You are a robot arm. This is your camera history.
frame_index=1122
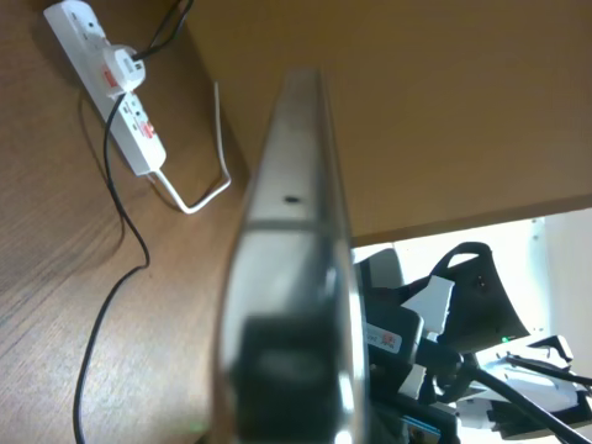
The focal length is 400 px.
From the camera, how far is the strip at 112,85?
0.456 m
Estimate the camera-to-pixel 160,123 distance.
0.616 m
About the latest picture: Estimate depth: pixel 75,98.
0.455 m
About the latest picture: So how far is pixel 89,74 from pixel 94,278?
0.230 m
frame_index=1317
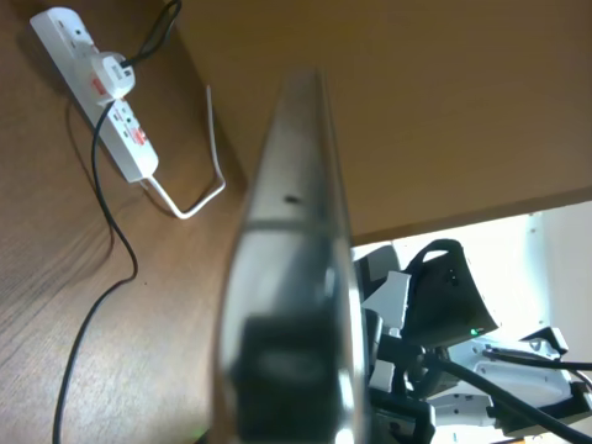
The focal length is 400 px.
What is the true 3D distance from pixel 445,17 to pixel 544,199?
0.436 m
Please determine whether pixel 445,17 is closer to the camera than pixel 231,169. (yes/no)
Yes
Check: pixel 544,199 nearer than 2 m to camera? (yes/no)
Yes
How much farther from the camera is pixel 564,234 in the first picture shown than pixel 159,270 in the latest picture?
2.127 m
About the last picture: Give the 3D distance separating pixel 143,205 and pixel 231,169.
0.356 m
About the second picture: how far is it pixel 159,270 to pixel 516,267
2.926 m
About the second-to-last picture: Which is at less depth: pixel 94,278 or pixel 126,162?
Pixel 94,278
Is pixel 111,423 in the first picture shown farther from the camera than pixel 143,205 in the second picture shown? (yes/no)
No
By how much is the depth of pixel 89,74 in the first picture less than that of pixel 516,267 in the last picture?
2.385 m
